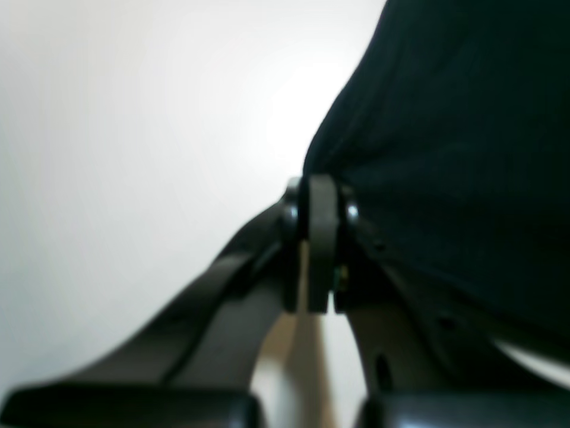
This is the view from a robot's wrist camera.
camera-to-pixel x=268, y=165 distance	146 millimeters
lens-to-cloth near x=518, y=148 distance	150 millimeters
depth of pixel x=284, y=389	124 millimeters
